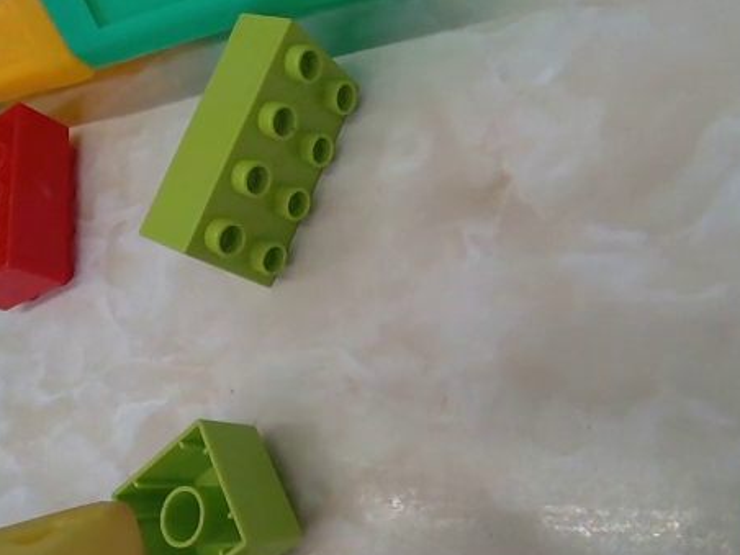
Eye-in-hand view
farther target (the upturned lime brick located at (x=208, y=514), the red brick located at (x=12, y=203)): The red brick
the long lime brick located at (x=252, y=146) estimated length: 6.2 cm
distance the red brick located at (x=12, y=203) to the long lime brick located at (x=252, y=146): 10.2 cm
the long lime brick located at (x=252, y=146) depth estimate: 16.0 cm
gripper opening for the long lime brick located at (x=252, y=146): 3.6 cm
